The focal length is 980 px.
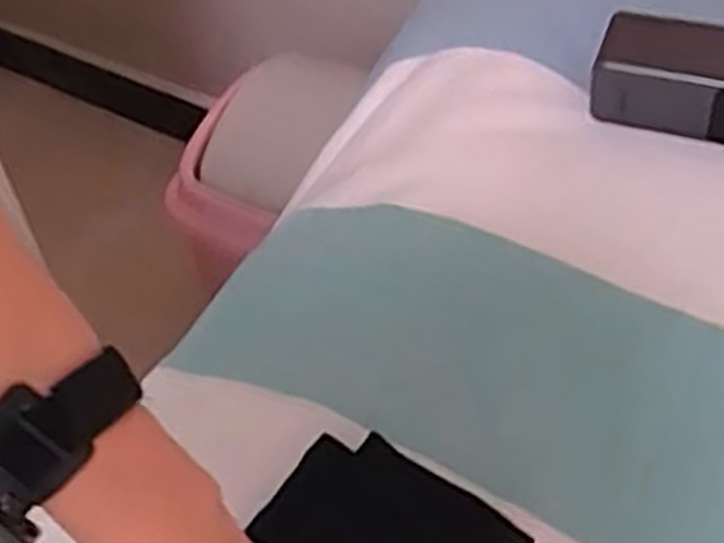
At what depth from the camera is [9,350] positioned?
12.63 inches

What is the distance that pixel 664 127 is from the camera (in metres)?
0.644

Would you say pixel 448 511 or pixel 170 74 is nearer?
pixel 448 511

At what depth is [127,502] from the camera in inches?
13.49

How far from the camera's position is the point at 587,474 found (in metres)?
0.498

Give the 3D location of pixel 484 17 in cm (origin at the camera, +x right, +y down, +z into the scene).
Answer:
(9.4, -19.6, 77.5)

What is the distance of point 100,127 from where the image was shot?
5.097ft

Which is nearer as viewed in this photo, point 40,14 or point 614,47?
point 614,47

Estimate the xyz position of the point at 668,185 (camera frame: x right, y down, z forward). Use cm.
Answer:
(18.6, -5.2, 60.5)

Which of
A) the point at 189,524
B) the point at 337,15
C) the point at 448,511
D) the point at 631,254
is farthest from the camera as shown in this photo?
the point at 337,15

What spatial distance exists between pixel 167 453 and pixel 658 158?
399mm

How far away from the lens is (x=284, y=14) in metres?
1.283

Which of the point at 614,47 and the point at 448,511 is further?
the point at 614,47

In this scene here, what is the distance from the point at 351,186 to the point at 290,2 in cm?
67.7

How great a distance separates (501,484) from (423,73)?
12.29 inches

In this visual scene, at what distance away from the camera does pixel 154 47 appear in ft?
4.741

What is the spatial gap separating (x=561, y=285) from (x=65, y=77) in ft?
3.953

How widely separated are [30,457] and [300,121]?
69.0cm

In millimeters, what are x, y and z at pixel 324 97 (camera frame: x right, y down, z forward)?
(-37, -170, 977)

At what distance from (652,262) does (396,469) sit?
0.198 metres

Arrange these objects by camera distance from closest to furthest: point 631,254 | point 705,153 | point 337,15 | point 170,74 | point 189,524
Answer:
point 189,524, point 631,254, point 705,153, point 337,15, point 170,74

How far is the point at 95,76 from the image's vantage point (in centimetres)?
153.0

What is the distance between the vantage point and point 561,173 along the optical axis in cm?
61.9
